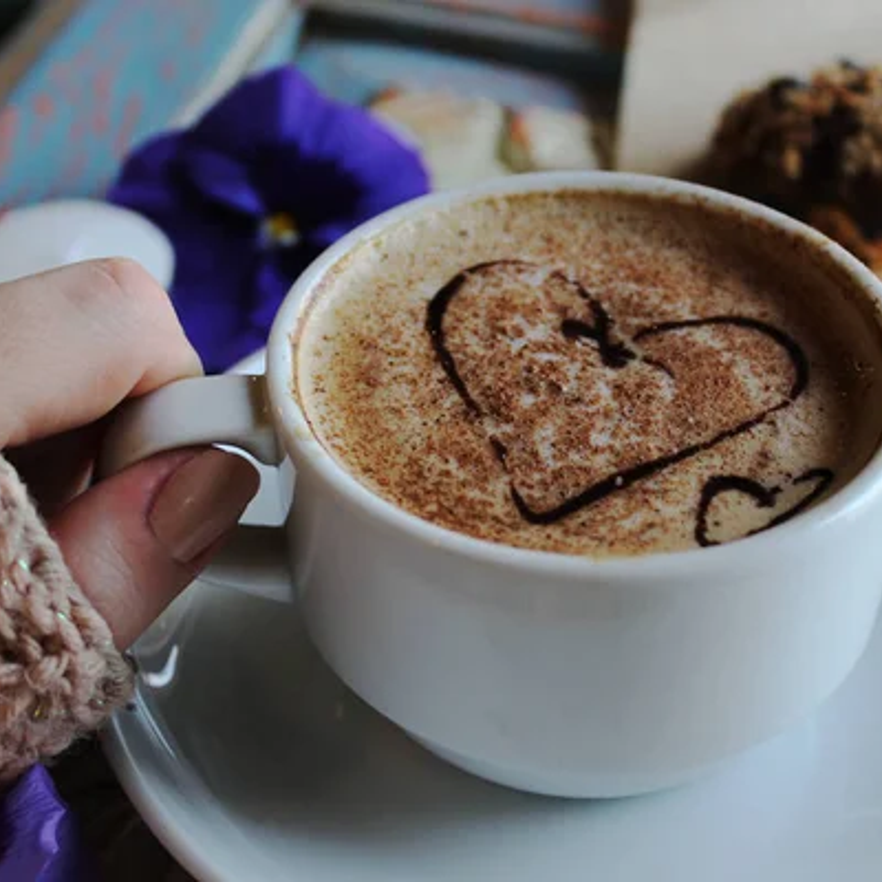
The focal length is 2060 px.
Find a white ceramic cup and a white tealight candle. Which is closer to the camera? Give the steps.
White ceramic cup: pixel (558, 616), depth ≈ 26.9 cm
White tealight candle: pixel (65, 241), depth ≈ 42.0 cm
Comparison: 26.9 < 42.0
Closer to the camera: white ceramic cup
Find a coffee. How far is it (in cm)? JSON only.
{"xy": [592, 373], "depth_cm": 30.4}
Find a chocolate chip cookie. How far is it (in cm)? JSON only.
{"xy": [856, 142], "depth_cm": 44.0}
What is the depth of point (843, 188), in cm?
44.1
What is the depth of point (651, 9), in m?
0.530
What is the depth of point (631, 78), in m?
0.505
